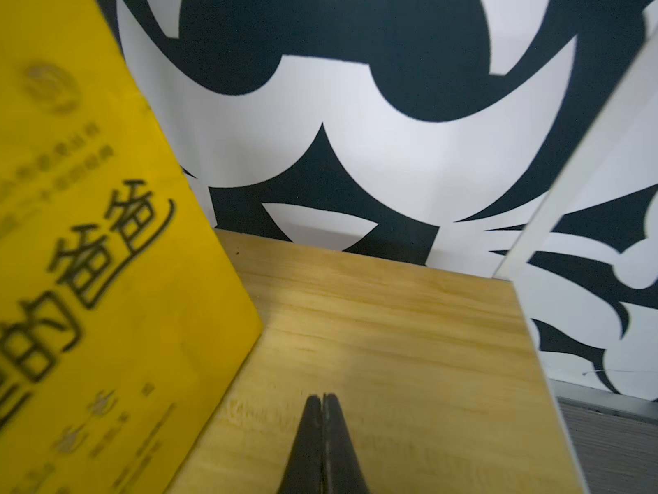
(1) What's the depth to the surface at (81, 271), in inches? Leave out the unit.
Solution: 2.7
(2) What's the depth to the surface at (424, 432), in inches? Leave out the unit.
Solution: 4.4
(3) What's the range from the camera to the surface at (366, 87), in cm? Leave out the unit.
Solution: 19.8
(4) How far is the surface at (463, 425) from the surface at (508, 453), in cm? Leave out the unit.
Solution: 1.8
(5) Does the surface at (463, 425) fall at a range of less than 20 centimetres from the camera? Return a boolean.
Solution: True
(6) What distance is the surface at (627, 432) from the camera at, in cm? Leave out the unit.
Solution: 31.4
